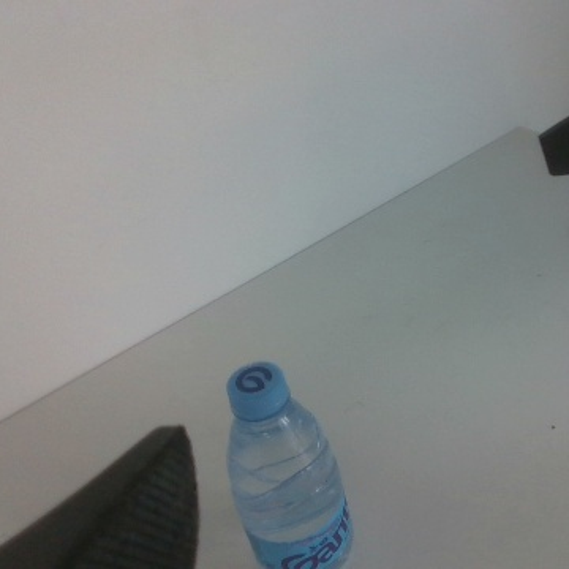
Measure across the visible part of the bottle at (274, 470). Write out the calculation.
Physical size ≈ 5.8 cm
Endpoints: (230, 481), (332, 456)
Size in pixels = √((332 - 230)² + (481 - 456)²) = 105 px
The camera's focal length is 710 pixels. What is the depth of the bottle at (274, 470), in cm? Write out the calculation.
Depth = focal length · physical size / size in pixels = 710 · 5.8 / 105 = 39.2 cm
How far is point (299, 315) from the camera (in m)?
0.682
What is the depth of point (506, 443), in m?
0.534
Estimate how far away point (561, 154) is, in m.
0.343
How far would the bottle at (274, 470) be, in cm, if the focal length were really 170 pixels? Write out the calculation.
Depth = focal length · physical size / size in pixels = 170 · 5.8 / 105 = 9.4 cm
